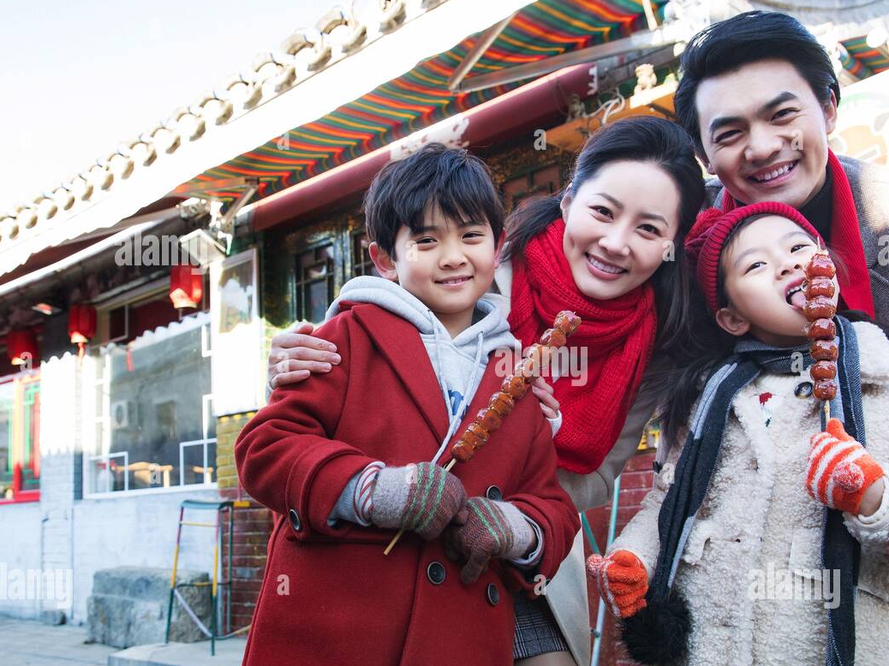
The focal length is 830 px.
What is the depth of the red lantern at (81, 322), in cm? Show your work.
Opposite edges: (81, 303), (81, 345)
Physical size ≈ 40.0 cm
Size in the image = 345 - 303 = 42 px
Depth = focal length × physical size / size in the image = 830 × 40.0 / 42 = 790.5 cm
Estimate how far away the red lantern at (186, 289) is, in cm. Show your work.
Opposite edges: (186, 264), (186, 309)
Physical size ≈ 34.9 cm
Size in the image = 309 - 264 = 45 px
Depth = focal length × physical size / size in the image = 830 × 34.9 / 45 = 643.7 cm
